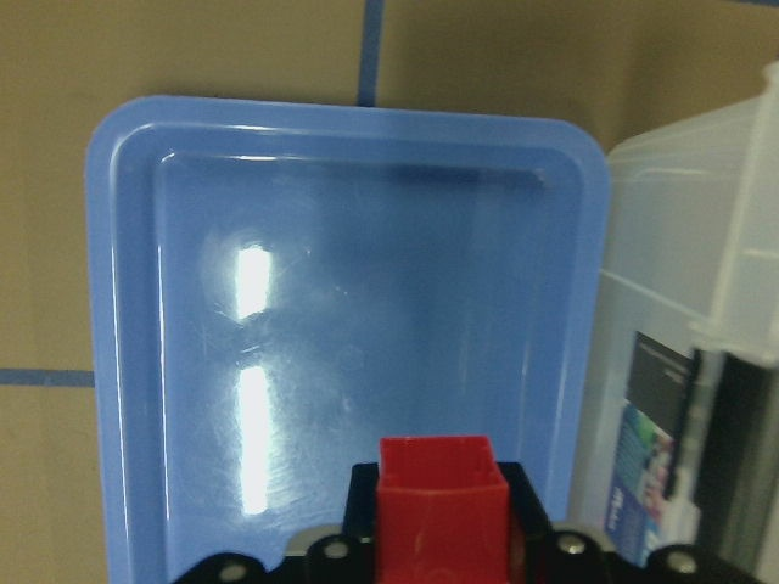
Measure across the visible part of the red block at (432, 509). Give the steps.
True size ≈ 3.0 cm
Endpoints: (376, 509), (510, 509)
Apparent size = 510 - 376 = 134 px
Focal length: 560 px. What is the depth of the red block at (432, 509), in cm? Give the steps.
Distance from the camera = focal length * true size / apparent size = 560 * 3.0 / 134 = 12.5 cm
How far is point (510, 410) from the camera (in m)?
0.344
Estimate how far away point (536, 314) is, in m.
0.332
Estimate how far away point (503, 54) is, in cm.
30.3
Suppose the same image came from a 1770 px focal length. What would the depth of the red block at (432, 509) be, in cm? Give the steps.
Distance from the camera = focal length * true size / apparent size = 1770 * 3.0 / 134 = 39.6 cm
